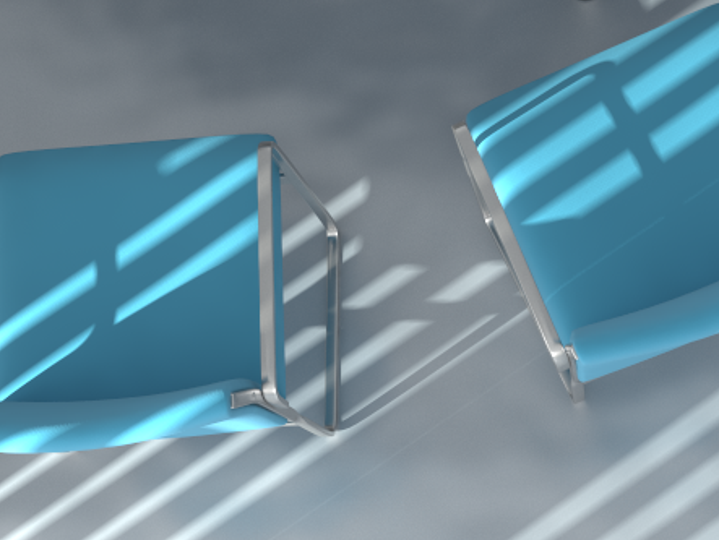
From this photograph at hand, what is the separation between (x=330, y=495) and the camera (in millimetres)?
2614

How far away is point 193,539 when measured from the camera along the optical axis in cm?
264

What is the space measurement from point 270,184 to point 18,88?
0.93 meters

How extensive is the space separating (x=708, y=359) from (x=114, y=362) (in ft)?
3.40

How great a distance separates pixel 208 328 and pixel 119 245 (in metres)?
0.21

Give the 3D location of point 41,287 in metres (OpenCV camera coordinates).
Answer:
(-0.51, 0.03, 2.37)

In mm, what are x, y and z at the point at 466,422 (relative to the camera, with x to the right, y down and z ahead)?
(194, 275, 2601)

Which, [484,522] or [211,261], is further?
[484,522]

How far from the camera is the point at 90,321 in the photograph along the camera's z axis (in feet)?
7.70

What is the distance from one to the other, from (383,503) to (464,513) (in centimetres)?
15

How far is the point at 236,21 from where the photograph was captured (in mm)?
2864

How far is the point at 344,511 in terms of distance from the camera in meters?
2.61

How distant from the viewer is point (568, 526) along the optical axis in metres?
2.53

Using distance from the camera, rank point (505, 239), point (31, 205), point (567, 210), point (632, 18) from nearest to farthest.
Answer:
1. point (505, 239)
2. point (567, 210)
3. point (31, 205)
4. point (632, 18)

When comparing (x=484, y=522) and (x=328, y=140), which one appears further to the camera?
(x=328, y=140)

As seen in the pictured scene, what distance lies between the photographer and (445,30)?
2.78 meters

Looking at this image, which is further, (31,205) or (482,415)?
(482,415)

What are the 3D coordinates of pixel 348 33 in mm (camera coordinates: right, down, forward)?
(-22, -464, 2817)

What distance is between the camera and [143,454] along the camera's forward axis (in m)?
2.69

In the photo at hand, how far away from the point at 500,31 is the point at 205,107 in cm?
59

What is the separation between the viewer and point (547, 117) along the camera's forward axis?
7.48 ft

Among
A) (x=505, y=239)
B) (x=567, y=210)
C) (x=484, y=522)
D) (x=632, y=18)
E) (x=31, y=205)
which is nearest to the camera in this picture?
(x=505, y=239)

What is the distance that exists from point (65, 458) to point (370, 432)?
570 mm
